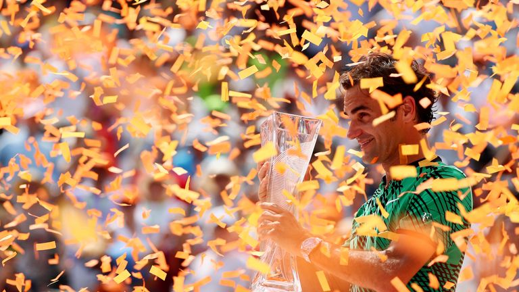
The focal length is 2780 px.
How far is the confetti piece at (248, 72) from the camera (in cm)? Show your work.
Endpoints: (239, 76), (257, 67)
Physical span ≈ 5.2 cm
Span in the image = √((257 - 239)² + (76 - 67)²) = 20 px
Distance from the camera = focal length · physical span / span in the image = 2780 · 5.2 / 20 = 722.8 cm
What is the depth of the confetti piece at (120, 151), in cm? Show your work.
Endpoints: (113, 156), (129, 143)
Physical span ≈ 5.1 cm
Span in the image = √((129 - 113)² + (156 - 143)²) = 21 px
Distance from the camera = focal length · physical span / span in the image = 2780 · 5.1 / 21 = 675.1 cm
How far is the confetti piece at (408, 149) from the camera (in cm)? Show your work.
Endpoints: (400, 150), (419, 149)
Physical span ≈ 4.3 cm
Span in the image = √((419 - 400)² + (150 - 149)²) = 19 px
Distance from the camera = focal length · physical span / span in the image = 2780 · 4.3 / 19 = 629.2 cm
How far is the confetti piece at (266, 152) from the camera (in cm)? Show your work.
Endpoints: (254, 161), (275, 145)
Physical span ≈ 5.7 cm
Span in the image = √((275 - 254)² + (161 - 145)²) = 26 px
Distance from the camera = focal length · physical span / span in the image = 2780 · 5.7 / 26 = 609.5 cm
